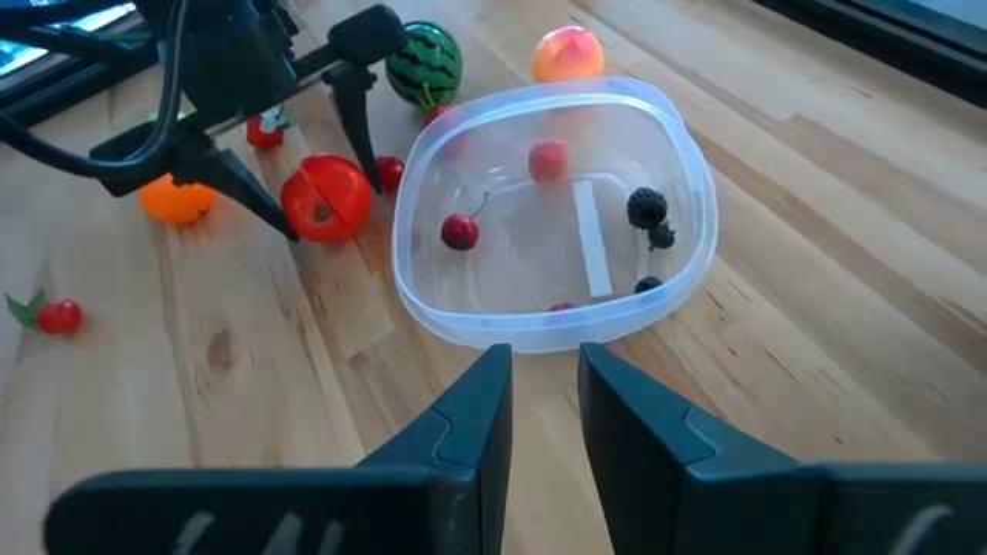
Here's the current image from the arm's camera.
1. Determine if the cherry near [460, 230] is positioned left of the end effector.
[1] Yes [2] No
[1]
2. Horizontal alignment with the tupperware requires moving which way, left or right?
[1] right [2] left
[1]
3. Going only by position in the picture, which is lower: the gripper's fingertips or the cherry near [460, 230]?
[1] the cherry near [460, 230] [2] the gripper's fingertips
[2]
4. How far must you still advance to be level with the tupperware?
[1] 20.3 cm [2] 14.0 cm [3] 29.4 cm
[1]
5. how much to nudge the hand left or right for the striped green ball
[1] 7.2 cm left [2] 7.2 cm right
[1]
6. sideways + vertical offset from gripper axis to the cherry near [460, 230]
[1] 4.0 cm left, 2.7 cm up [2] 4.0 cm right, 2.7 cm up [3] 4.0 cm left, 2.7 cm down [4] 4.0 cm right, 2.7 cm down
[3]
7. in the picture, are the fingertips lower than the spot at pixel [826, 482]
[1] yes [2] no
[2]
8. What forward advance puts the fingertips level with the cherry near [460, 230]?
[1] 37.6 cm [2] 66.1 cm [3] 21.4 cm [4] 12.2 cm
[3]
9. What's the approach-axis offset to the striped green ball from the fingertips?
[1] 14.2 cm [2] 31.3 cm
[2]
